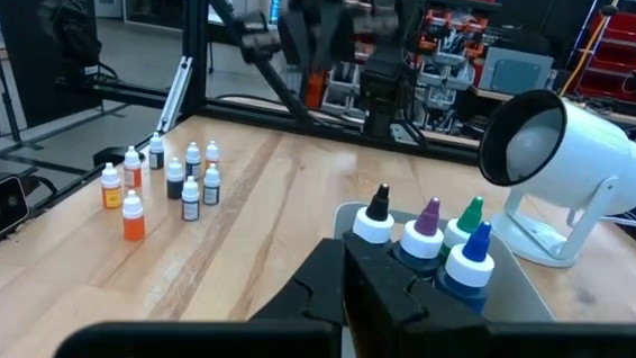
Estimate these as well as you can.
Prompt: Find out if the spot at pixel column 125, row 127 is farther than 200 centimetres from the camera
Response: Yes

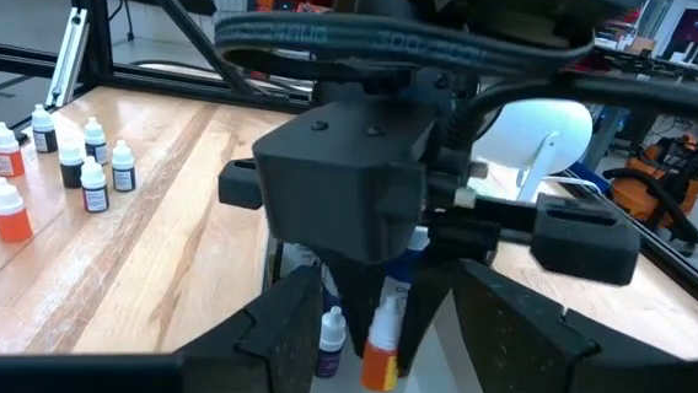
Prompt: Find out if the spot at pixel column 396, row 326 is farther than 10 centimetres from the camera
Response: Yes

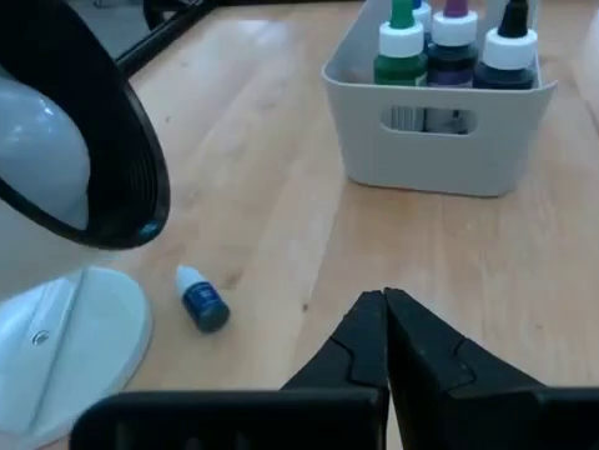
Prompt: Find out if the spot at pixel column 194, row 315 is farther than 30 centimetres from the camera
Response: No

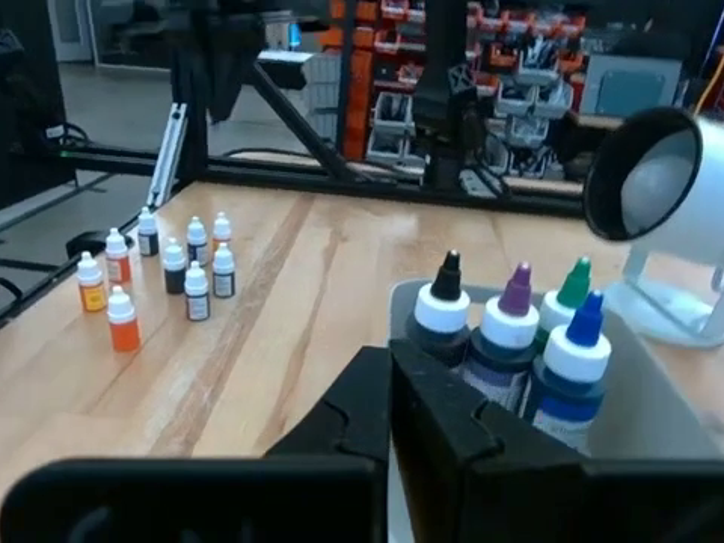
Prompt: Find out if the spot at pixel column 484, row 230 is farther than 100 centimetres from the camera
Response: No

